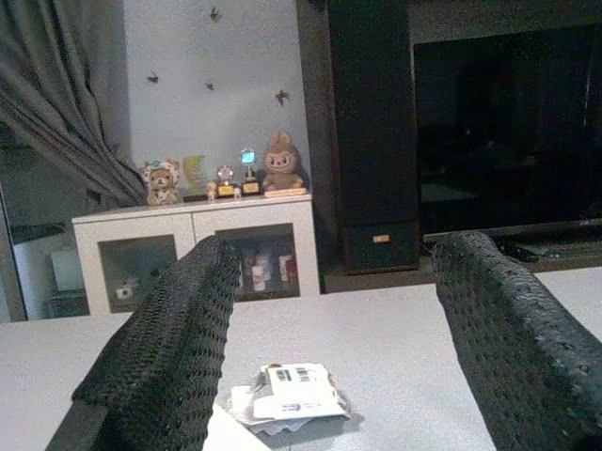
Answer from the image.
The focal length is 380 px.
Operator: Of the two, the crumpled white trash @ (291, 403) and pixel (42, 35), which one is farther back?
a) the crumpled white trash @ (291, 403)
b) pixel (42, 35)
Robot: b
Operator: Find the distance between the crumpled white trash @ (291, 403) and pixel (42, 35).
a) 77.3 centimeters
b) 280.9 centimeters
c) 147.3 centimeters
Robot: c
Operator: Checking: how far is pixel (36, 54) from my camera right now?
a) 29.6 centimeters
b) 77.3 centimeters
c) 125.0 centimeters
d) 47.8 centimeters
Robot: c
Operator: which is nearer, pixel (249, 194) or pixel (496, 309)
a) pixel (249, 194)
b) pixel (496, 309)
Robot: b
